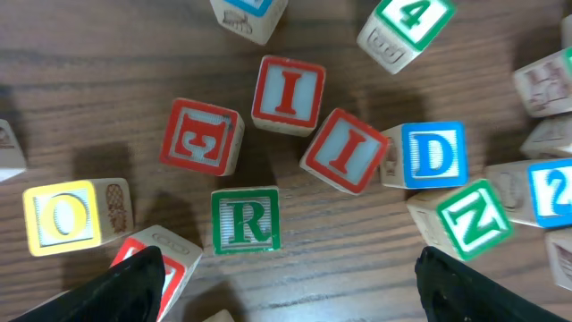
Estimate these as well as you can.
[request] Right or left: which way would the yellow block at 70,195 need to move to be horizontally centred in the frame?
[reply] right
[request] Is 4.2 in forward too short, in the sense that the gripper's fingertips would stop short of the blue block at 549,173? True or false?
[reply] false
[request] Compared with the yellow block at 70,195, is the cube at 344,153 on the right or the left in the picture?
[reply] right
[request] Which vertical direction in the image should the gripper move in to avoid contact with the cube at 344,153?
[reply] down
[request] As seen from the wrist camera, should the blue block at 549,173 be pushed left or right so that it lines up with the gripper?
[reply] left
